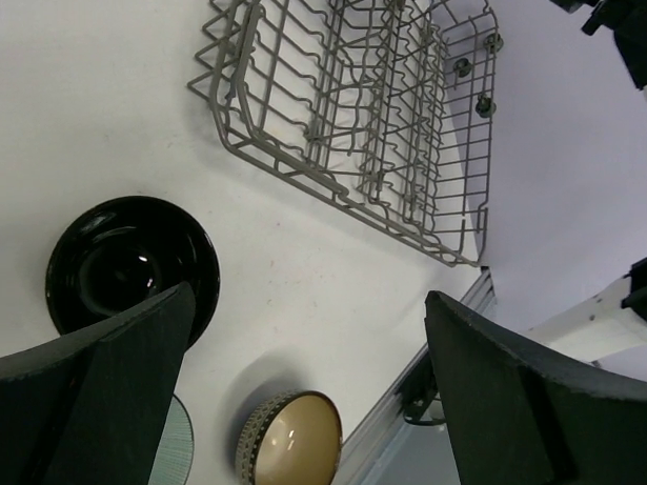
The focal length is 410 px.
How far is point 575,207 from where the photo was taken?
717mm

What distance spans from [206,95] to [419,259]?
40.8 cm

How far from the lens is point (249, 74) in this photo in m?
0.409

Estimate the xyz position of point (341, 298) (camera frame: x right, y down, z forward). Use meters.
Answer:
(0.022, 0.068, 0.503)

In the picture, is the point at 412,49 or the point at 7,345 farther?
the point at 412,49

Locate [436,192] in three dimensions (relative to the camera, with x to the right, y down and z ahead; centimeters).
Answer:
(18.1, -8.1, 66.3)

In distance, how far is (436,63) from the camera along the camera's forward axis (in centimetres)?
70.1

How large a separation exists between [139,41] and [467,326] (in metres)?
0.341

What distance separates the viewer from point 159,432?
4.76 inches

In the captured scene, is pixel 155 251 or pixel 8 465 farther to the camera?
pixel 155 251

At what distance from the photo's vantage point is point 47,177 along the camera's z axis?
27.8cm

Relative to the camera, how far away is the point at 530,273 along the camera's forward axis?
31.96 inches

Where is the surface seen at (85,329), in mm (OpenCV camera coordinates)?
(-59, 22, 102)

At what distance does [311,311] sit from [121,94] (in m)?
0.281

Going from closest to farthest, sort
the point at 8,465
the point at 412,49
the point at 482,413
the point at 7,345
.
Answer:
the point at 8,465, the point at 482,413, the point at 7,345, the point at 412,49

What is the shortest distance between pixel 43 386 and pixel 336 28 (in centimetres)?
53.0

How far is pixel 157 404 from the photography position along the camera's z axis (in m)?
0.118

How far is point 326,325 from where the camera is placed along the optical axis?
482 mm

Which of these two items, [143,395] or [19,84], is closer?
[143,395]

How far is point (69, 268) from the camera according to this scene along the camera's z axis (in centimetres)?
25.4

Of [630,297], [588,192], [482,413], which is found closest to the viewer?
[482,413]

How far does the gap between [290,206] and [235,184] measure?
0.244 feet

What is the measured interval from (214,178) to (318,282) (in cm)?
17.1
